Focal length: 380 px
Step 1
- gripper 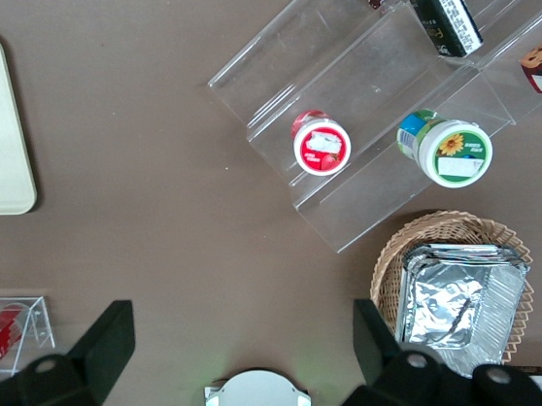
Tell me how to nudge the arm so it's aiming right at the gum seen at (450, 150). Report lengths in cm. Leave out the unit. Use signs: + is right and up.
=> [+15.5, +5.3]
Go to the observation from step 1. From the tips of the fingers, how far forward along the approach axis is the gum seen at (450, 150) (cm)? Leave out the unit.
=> 15.4
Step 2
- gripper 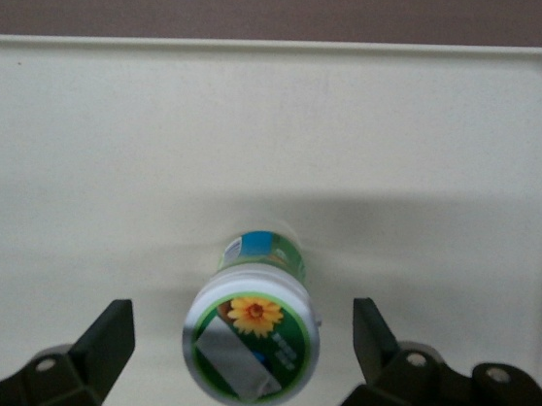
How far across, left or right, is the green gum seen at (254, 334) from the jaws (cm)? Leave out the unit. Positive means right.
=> +0.4
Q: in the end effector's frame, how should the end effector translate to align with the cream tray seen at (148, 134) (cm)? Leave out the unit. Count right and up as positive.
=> [-6.3, +6.7]
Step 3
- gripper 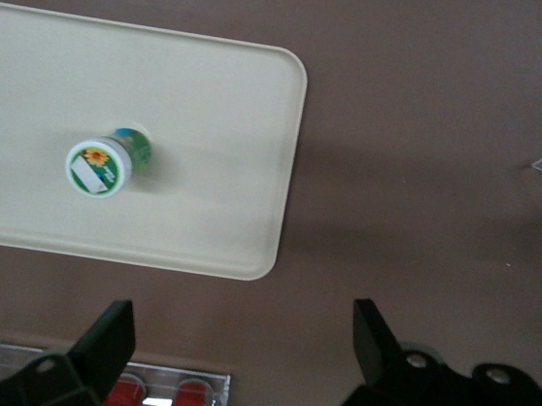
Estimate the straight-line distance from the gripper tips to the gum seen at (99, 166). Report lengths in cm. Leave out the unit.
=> 22.8
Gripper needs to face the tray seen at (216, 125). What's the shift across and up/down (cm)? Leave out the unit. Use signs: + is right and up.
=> [-4.9, +7.2]
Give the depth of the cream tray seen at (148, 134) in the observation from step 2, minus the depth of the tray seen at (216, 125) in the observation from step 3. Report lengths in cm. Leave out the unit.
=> -18.5
